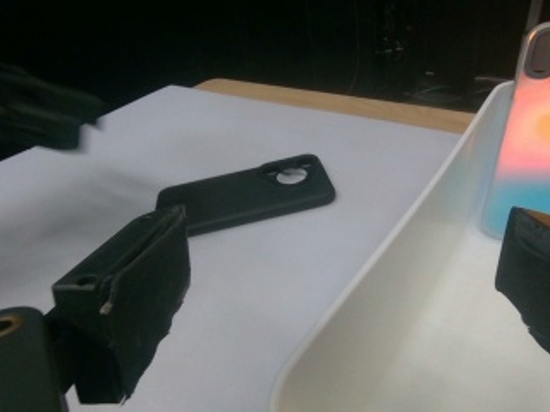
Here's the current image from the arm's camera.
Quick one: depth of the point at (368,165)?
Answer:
About 366 mm.
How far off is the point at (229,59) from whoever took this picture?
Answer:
I'd say 1593 mm.
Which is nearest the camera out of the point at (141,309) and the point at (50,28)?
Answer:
The point at (141,309) is closest.
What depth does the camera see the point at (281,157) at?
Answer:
The point at (281,157) sits about 409 mm away.
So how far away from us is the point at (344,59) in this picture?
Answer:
The point at (344,59) sits about 1501 mm away.
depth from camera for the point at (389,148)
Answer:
The camera is 386 mm from the point at (389,148).
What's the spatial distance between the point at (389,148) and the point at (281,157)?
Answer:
They're about 116 mm apart.
